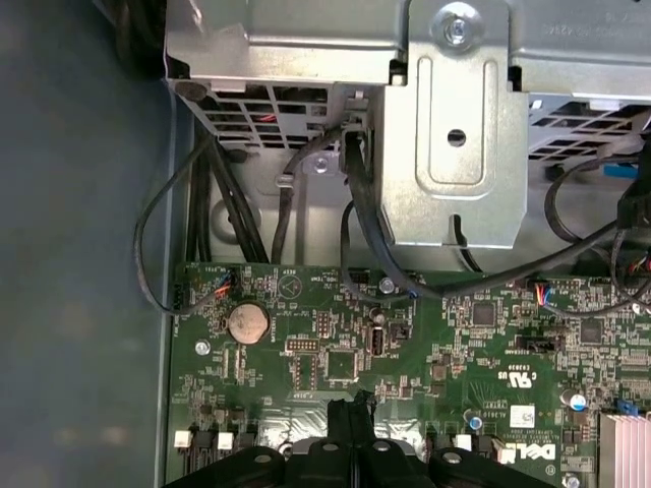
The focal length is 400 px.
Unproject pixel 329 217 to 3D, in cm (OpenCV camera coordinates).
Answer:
(0.3, -1.8, 22.8)

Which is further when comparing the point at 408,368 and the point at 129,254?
the point at 408,368

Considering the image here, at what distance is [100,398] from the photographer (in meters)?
0.15

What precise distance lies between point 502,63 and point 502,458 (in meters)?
0.17

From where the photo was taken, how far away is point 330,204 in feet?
0.75

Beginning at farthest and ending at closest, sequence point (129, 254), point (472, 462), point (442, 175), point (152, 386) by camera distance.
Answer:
point (152, 386), point (129, 254), point (442, 175), point (472, 462)

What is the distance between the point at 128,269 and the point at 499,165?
0.15m

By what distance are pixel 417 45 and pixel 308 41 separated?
3.6 cm

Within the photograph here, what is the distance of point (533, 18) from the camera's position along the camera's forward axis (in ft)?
0.44

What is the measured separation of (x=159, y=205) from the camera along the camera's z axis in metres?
0.19

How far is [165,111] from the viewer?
196 millimetres

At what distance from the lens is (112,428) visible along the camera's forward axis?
0.518ft

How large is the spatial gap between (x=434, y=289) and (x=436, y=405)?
66 millimetres

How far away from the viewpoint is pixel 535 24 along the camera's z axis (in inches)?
5.26

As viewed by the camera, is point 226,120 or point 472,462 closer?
point 472,462

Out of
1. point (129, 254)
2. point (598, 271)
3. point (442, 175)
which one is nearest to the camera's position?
point (442, 175)

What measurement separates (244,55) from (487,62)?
0.08 metres

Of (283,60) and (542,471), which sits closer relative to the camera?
(283,60)

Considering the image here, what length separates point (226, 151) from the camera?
0.740 ft

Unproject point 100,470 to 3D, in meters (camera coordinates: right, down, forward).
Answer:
(-0.084, 0.083, 0.149)

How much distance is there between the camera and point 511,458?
0.626ft

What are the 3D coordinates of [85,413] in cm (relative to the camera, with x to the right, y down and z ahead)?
(-8.3, 5.7, 13.9)

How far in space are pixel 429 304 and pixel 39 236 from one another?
173 millimetres
